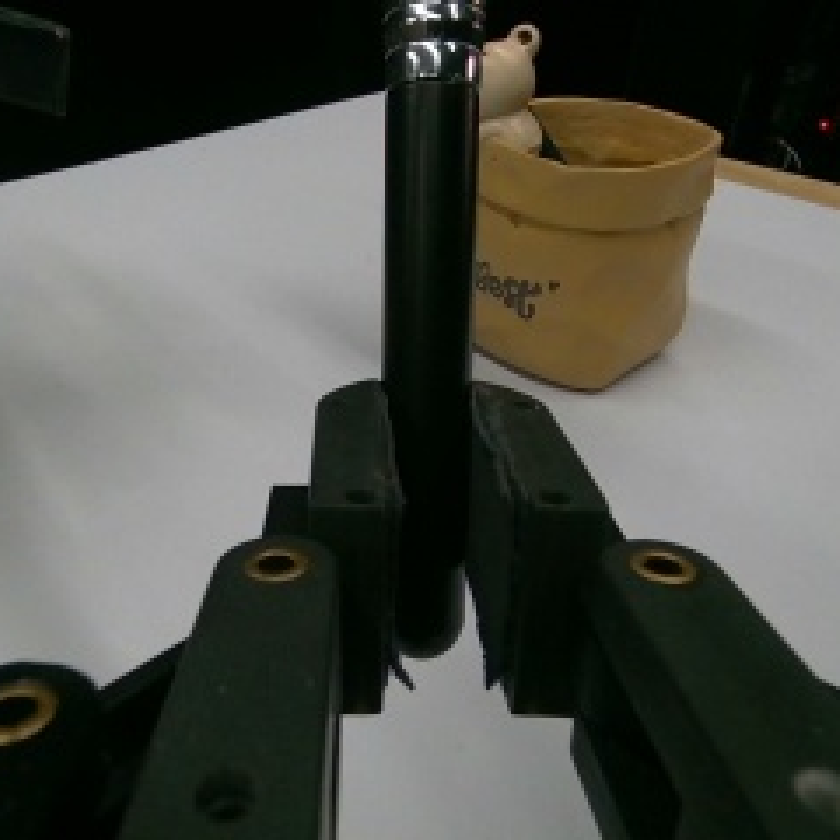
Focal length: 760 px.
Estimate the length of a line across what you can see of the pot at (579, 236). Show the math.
Real span ≈ 10.3 cm
Opposite edges: (560, 387), (608, 101)
Span in the image = √((608 - 560)² + (387 - 101)²) = 290 px
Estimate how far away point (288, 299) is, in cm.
32.0
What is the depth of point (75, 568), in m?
0.20
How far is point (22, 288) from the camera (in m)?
0.33
